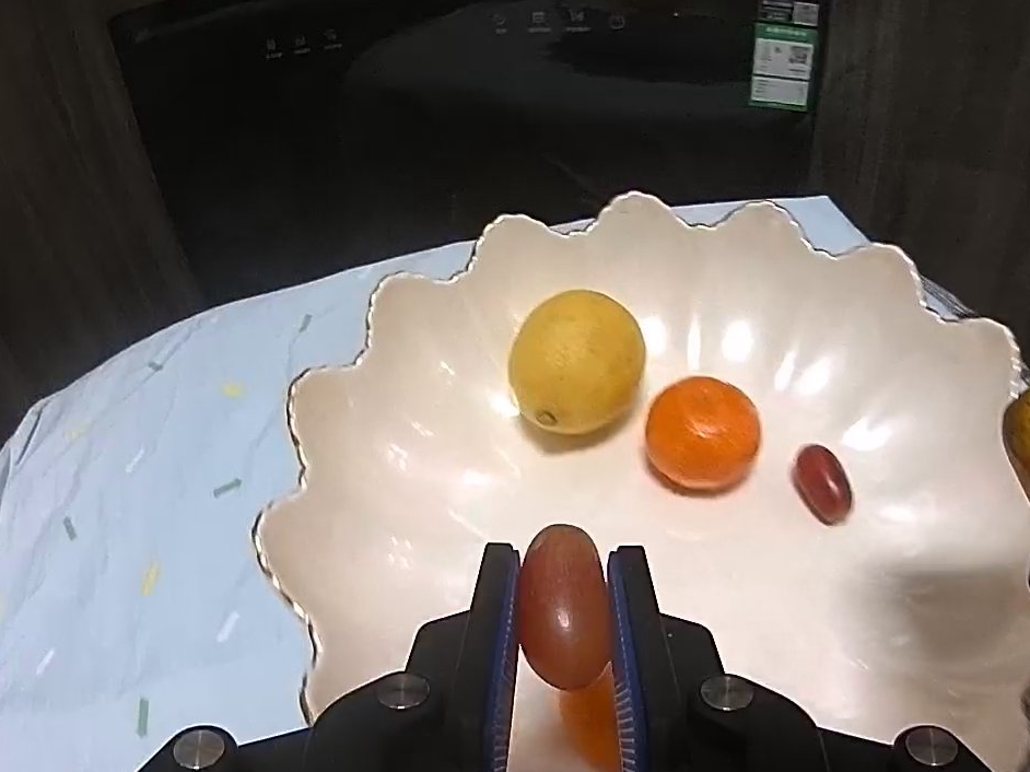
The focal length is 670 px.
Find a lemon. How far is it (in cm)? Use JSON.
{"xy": [580, 344], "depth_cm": 25.4}
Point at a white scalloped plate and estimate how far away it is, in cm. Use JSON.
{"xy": [901, 616], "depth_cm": 21.3}
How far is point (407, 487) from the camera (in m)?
0.247
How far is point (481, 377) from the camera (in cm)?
28.1
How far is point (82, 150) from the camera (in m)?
0.473
